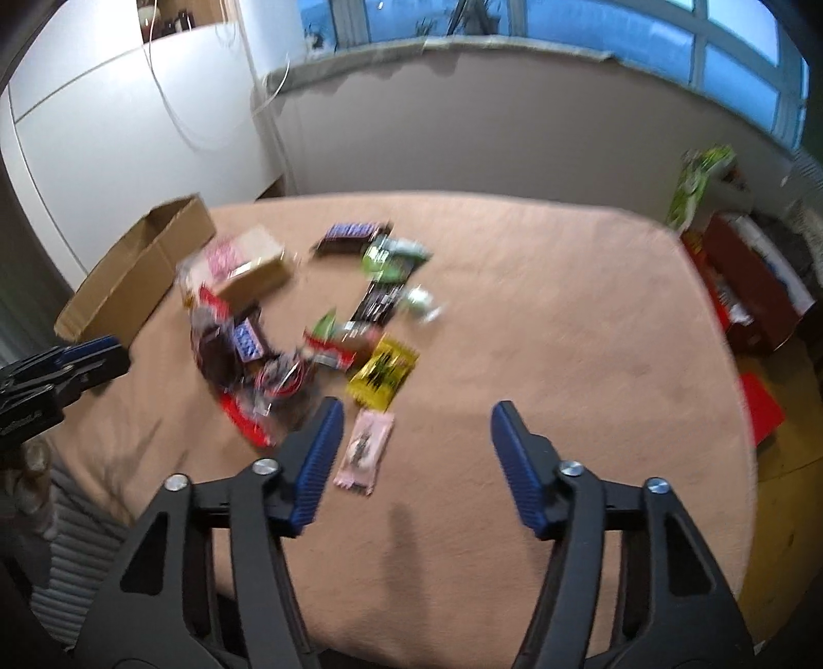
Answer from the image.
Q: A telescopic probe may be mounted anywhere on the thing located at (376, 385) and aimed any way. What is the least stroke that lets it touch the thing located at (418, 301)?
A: About 2.9 cm
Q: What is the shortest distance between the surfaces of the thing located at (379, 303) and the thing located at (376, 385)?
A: About 2.4 cm
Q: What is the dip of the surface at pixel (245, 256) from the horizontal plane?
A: About 9°
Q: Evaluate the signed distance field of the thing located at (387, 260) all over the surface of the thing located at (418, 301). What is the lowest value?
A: About 0.8 cm
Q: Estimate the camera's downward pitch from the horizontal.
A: About 52°
